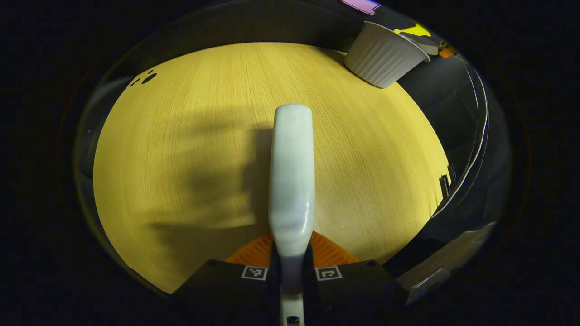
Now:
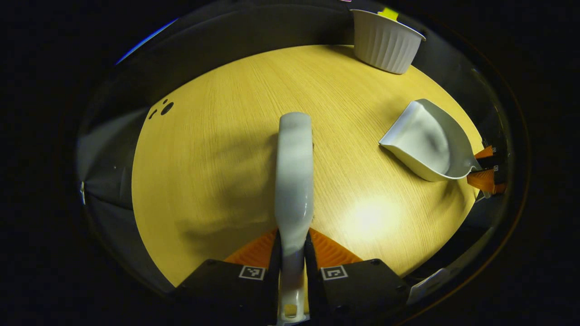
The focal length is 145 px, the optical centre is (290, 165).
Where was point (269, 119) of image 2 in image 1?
[238, 103]
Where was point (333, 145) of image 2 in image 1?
hidden
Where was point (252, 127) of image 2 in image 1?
[219, 108]
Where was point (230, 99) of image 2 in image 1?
[208, 79]
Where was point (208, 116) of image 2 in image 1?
[182, 91]
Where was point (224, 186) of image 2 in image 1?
[177, 162]
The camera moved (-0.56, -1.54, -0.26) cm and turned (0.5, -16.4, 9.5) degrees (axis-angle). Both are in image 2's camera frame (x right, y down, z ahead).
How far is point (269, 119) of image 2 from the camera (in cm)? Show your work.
Match in image 1: (238, 103)
Lens distortion: too large to triangulate
Depth ≈ 21.0 cm
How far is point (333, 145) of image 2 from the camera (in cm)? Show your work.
Match in image 1: hidden, so can't triangulate
Depth ≈ 19.1 cm
